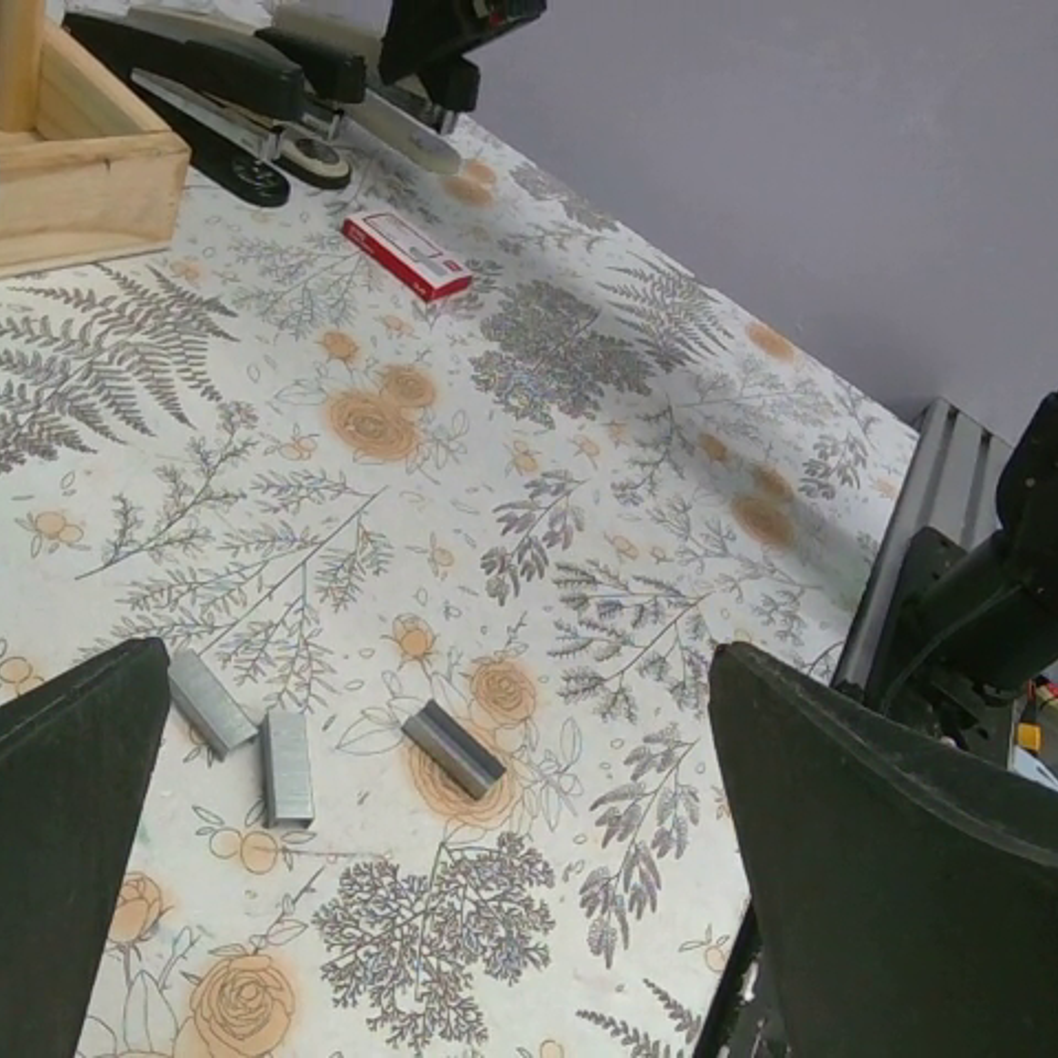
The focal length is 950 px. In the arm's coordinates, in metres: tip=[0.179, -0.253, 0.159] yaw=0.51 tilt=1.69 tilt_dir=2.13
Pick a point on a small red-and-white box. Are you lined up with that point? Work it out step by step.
Small red-and-white box: pixel (382, 232)
Spot straight below the gripper: (223, 1007)
Offset right in the image ~ 0.011 m
Offset up in the image ~ 0.412 m
Image right, in the arm's axes = (cos(yaw), sin(yaw)) = (cos(0.51), sin(0.51)) = (0.873, 0.488)
Image up, in the arm's axes = (-sin(yaw), cos(yaw)) = (-0.488, 0.873)
Move = offset right * image right + offset up * image up = 0.011 * (0.873, 0.488) + 0.412 * (-0.488, 0.873) = (-0.191, 0.365) m
Goal = tip + move = (0.179, -0.253) + (-0.191, 0.365) = (-0.012, 0.112) m
Length of the move = sqrt((-0.191)**2 + 0.365**2) = 0.412 m
Lined up (within 0.02 m)? 0.412 >= 0.02, so no
